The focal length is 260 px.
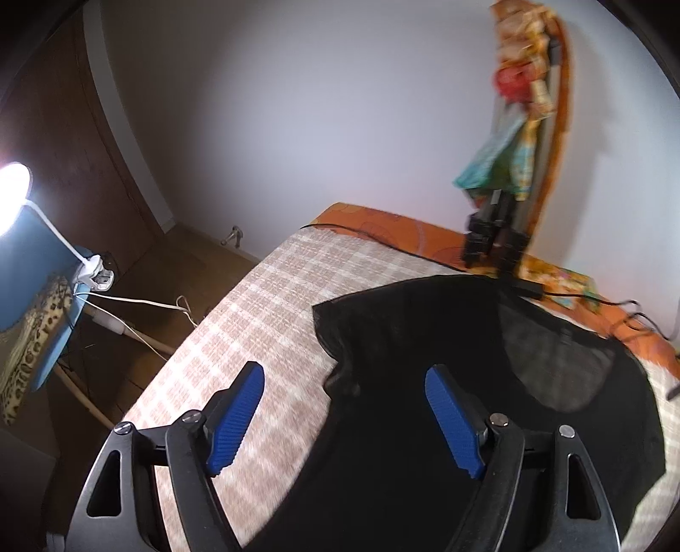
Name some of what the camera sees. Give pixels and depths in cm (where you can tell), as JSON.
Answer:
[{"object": "black cable", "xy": [413, 254]}, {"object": "black garment", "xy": [404, 467], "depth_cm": 16.2}, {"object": "lamp", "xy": [13, 183]}, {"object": "blanket", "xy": [255, 306], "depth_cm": 30.5}, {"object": "orange sheet", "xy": [425, 234], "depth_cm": 34.3}]

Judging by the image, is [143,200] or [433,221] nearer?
[433,221]

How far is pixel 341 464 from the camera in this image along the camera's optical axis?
0.563 ft

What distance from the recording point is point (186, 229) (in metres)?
1.170

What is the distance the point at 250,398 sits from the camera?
3.70 inches

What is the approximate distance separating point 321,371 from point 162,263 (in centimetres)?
118.3

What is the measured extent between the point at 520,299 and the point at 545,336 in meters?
0.052

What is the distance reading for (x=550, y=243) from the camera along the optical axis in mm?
257

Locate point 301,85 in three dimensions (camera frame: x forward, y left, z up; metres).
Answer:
(0.307, 0.061, 0.326)

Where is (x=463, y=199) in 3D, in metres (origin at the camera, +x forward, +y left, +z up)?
(0.303, -0.166, 0.126)

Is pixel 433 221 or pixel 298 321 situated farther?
pixel 433 221

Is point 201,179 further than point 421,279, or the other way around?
point 201,179

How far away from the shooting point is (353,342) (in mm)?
245

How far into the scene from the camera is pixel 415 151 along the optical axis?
299mm

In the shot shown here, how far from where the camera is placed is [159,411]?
0.225 m

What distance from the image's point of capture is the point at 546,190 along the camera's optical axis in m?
0.179

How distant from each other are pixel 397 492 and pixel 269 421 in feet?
0.418

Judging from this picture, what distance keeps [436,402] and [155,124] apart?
3.759 feet
